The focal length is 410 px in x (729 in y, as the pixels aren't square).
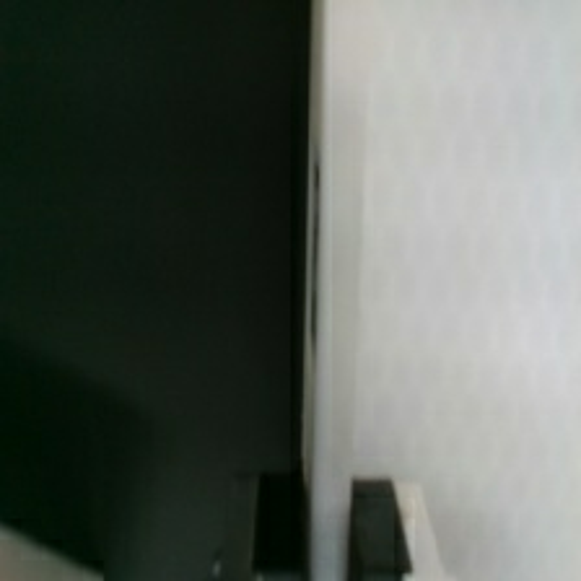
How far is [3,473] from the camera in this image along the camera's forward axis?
123mm
